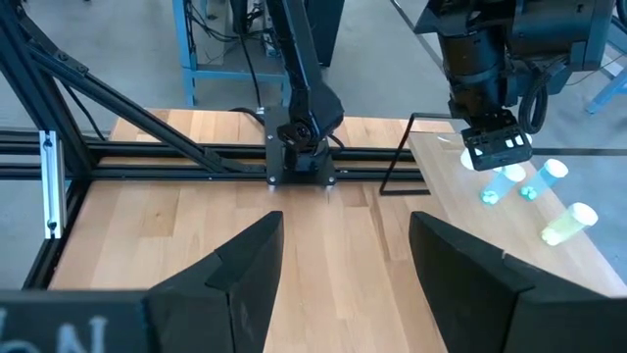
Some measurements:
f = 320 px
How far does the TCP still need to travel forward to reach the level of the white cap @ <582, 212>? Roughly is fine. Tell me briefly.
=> 226 mm ahead.
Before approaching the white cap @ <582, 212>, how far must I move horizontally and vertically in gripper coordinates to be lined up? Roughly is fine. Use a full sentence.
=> Move the gripper 304 mm to the right and 113 mm down.
